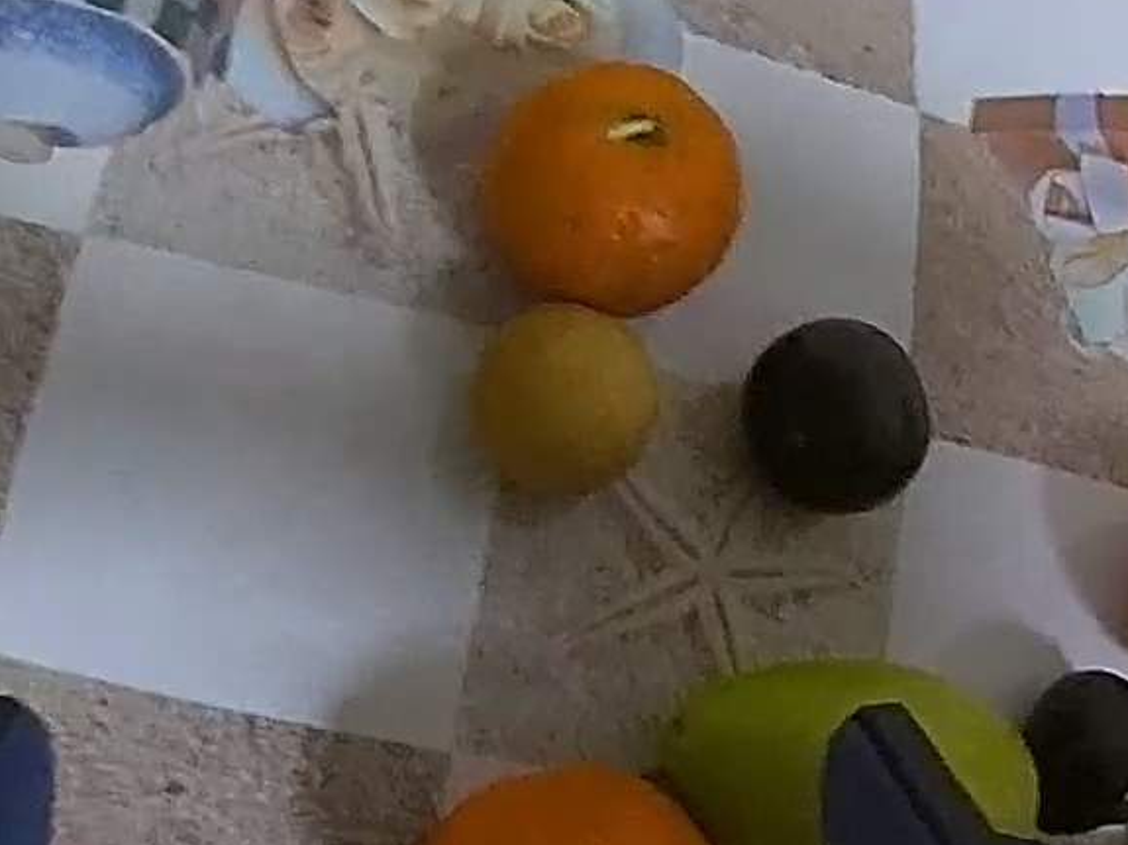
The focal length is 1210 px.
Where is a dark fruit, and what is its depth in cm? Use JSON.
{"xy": [836, 406], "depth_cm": 16.2}
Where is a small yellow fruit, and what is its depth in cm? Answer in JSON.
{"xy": [564, 389], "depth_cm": 15.6}
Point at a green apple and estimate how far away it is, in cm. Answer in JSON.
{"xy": [750, 742], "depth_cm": 14.0}
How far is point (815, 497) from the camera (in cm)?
16.7
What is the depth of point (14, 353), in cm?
16.4
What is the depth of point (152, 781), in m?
0.152
